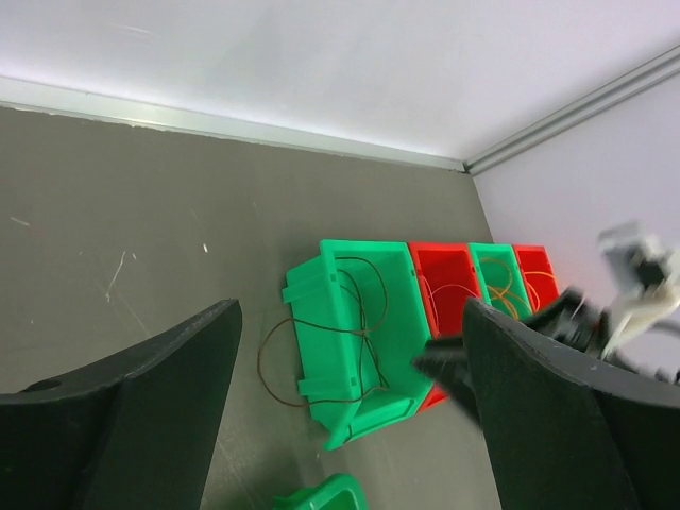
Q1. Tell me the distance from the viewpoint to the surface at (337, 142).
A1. Approx. 57.0 cm

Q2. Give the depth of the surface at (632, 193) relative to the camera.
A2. Approx. 63.5 cm

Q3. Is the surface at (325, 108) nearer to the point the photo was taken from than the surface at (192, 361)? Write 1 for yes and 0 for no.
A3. 0

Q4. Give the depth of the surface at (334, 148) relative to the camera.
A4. Approx. 56.1 cm

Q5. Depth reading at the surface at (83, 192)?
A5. Approx. 32.6 cm

